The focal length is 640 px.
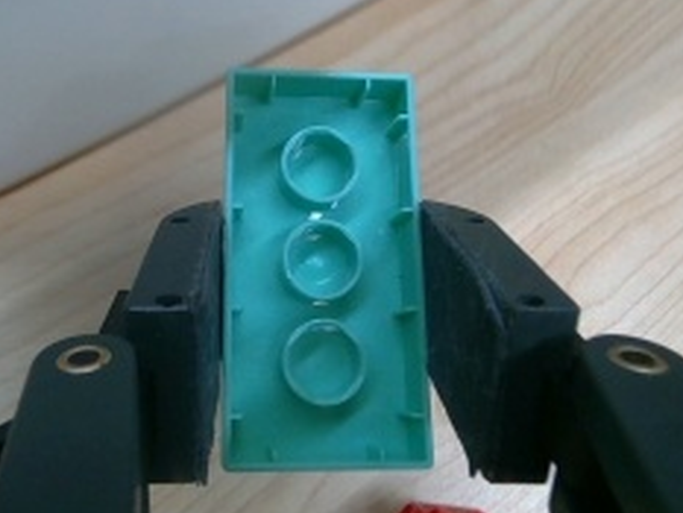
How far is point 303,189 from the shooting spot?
0.369 ft

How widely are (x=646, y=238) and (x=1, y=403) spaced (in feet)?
0.612

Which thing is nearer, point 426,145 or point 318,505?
point 318,505

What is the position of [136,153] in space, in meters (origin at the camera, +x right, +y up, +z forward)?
(-0.058, 0.029, 0.172)

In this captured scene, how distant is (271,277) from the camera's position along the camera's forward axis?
10.3 centimetres

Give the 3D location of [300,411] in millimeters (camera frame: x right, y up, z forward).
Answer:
(-6, -23, 95)

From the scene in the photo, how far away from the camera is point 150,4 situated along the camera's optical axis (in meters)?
0.124

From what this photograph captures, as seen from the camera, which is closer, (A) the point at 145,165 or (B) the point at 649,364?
(B) the point at 649,364

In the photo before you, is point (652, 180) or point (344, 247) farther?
point (652, 180)

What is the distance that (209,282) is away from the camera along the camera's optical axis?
0.085m

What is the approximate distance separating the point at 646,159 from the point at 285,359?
16.5cm

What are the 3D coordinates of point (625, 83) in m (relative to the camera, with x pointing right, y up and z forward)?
(0.094, 0.058, 0.223)

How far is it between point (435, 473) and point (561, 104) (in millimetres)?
123

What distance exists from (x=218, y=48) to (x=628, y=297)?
0.447 feet

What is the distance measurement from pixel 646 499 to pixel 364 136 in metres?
0.079

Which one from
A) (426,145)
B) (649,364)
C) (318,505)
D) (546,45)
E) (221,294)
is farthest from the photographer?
(546,45)

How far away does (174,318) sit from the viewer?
7.4 cm

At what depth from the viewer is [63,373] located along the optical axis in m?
0.066

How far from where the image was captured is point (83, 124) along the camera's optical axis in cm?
14.7

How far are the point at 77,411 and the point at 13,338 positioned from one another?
10.5 cm

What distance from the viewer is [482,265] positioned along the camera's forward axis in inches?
3.43

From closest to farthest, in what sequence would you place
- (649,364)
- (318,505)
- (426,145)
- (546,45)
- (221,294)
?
(649,364) < (221,294) < (318,505) < (426,145) < (546,45)

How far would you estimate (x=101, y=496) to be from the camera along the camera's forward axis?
5.1 centimetres
